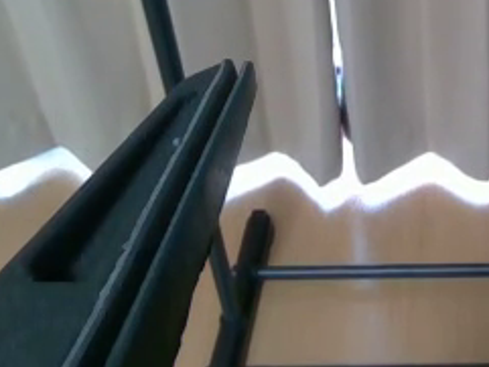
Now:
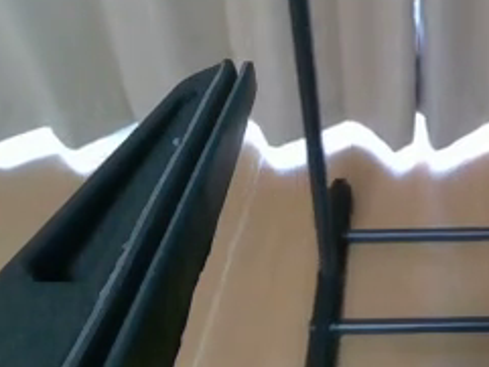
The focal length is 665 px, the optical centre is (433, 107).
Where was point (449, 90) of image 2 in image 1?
[375, 117]
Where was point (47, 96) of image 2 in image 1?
out of view
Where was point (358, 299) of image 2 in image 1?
[264, 344]
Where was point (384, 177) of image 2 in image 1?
[309, 212]
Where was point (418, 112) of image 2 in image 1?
[346, 142]
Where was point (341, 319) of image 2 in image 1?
out of view
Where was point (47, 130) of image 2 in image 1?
out of view
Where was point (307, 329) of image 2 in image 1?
out of view
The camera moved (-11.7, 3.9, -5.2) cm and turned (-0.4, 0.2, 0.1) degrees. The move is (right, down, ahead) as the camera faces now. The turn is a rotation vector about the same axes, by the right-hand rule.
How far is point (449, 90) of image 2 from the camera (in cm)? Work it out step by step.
Same point in image 1: (375, 117)
Lens distortion: small
Corrected for the turn = (375, 117) rotated by (0.4, -0.2, -0.1) degrees = (373, 112)
Parallax in x = 373 − 449 = -76 px
Pixels from centre = 373 − 433 = -60 px
Depth = (focal length × move right − pixels from centre × move ahead) ÷ parallax = (665 × (-11.7) − (-60) × (-5.2)) ÷ (-76) = (-7780.5 − 312) ÷ (-76) = -8092.5 ÷ (-76) = 106.5 cm
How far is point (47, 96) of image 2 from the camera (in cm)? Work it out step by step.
Same point in image 1: out of view, so can't triangulate
Estimated depth ≈ 111.0 cm
